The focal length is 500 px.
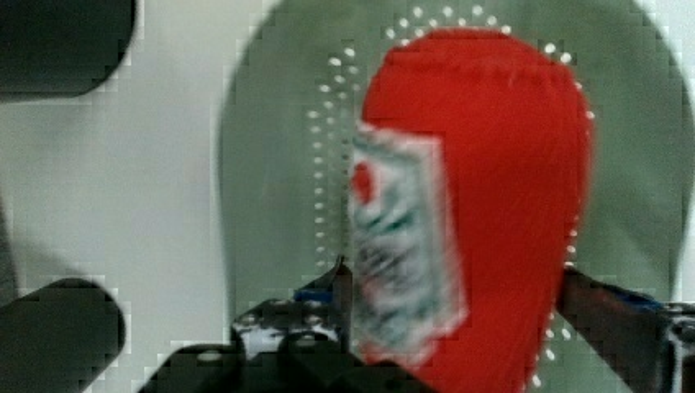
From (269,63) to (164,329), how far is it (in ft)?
0.42

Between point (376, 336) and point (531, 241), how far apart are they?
0.06 meters

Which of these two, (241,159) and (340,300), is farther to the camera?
(241,159)

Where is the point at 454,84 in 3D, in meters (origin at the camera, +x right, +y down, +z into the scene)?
(0.032, -0.034, 0.162)

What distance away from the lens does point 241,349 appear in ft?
0.34

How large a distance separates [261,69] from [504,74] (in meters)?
0.10

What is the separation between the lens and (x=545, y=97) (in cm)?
16.2

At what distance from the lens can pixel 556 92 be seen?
6.42 inches

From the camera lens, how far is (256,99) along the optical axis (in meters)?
0.22

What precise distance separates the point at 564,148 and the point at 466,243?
0.144ft

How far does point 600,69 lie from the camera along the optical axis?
197mm

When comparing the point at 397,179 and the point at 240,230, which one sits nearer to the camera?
the point at 397,179

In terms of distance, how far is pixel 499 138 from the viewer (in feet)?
0.52

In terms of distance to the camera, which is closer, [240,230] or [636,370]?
[636,370]

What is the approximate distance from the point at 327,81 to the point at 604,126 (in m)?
0.11

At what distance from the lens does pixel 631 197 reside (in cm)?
20.2

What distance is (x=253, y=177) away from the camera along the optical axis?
0.730 feet

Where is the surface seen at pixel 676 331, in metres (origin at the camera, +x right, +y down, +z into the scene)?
(0.077, 0.034, 0.121)

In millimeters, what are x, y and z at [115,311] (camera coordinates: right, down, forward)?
(-108, 54, 229)

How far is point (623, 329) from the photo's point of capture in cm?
13.9

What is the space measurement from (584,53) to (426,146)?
86 mm
